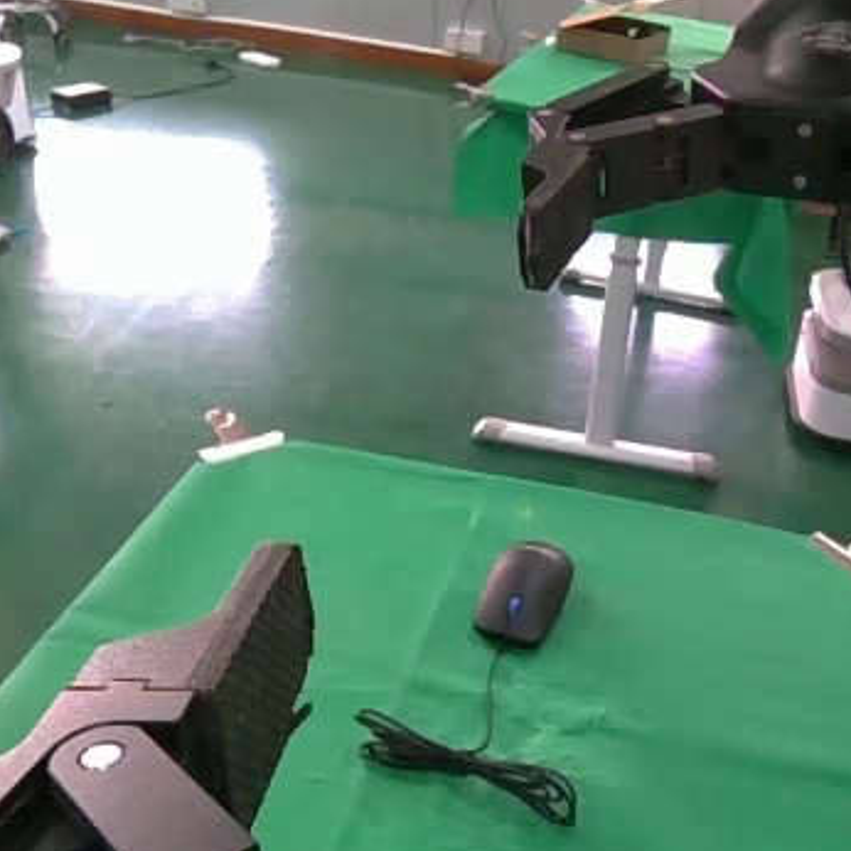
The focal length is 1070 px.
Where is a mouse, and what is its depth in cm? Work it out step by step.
Position in the image: (530, 571)
Opposite edges: (487, 579), (562, 609)
Span in pixels = √((562 − 487)² + (609 − 579)²) = 81 px
Real span ≈ 6.1 cm
Distance = focal length × real span ÷ span in pixels = 1070 × 6.1 ÷ 81 = 80.6 cm
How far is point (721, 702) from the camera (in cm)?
75.1
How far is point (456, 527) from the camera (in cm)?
89.8
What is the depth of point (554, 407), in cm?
241.2
